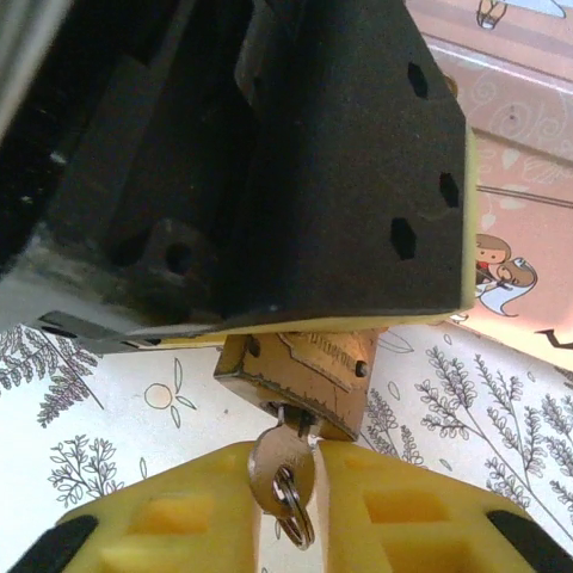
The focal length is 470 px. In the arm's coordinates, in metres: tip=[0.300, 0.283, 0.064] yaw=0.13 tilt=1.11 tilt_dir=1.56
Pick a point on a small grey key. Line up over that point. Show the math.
Small grey key: at (283, 460)
Going straight down, the gripper lands at: (289, 463)
Error right in the picture: about -0.005 m
Error up in the picture: about -0.003 m
Picture right, in the arm's axes = (cos(yaw), sin(yaw)) = (cos(0.13), sin(0.13)) = (0.992, 0.130)
Picture up, in the arm's axes = (-sin(yaw), cos(yaw)) = (-0.130, 0.992)
Move = error right * picture right + error up * picture up = -0.005 * (0.992, 0.130) + (-0.003) * (-0.130, 0.992) = (-0.005, -0.004) m
New position = tip + move = (0.300, 0.283) + (-0.005, -0.004) = (0.295, 0.279) m
Distance to move = sqrt((-0.005)^2 + (-0.004)^2) = 0.006 m
Lined up already (within 0.02 m)? 0.006 < 0.02, so yes
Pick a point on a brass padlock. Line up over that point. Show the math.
Brass padlock: at (310, 370)
Going straight down, the gripper lands at: (289, 463)
Error right in the picture: about -0.004 m
Error up in the picture: about 0.008 m
Picture right, in the arm's axes = (cos(yaw), sin(yaw)) = (cos(0.13), sin(0.13)) = (0.992, 0.130)
Picture up, in the arm's axes = (-sin(yaw), cos(yaw)) = (-0.130, 0.992)
Move = error right * picture right + error up * picture up = -0.004 * (0.992, 0.130) + 0.008 * (-0.130, 0.992) = (-0.005, 0.007) m
New position = tip + move = (0.300, 0.283) + (-0.005, 0.007) = (0.295, 0.290) m
Distance to move = sqrt((-0.005)^2 + 0.007^2) = 0.009 m
Lined up already (within 0.02 m)? 0.009 < 0.02, so yes
